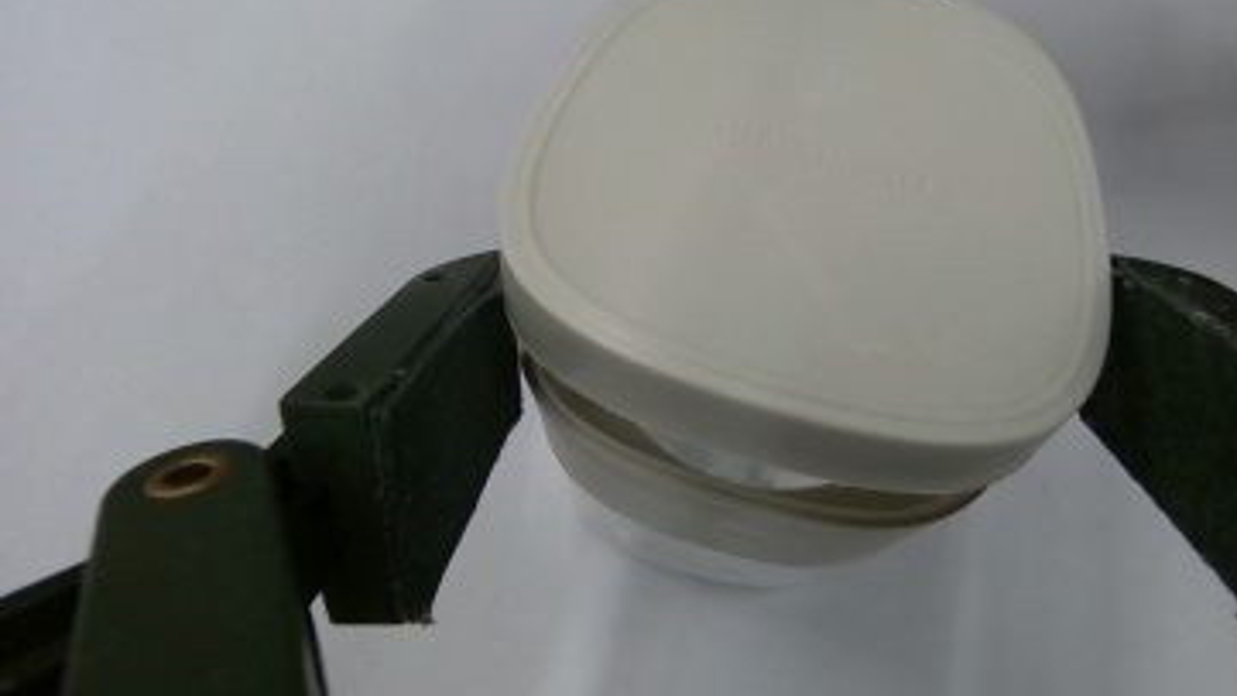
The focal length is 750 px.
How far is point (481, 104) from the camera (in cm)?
24.3
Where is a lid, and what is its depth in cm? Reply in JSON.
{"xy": [803, 224], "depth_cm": 8.1}
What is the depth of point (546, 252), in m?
0.076
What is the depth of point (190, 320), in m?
0.204
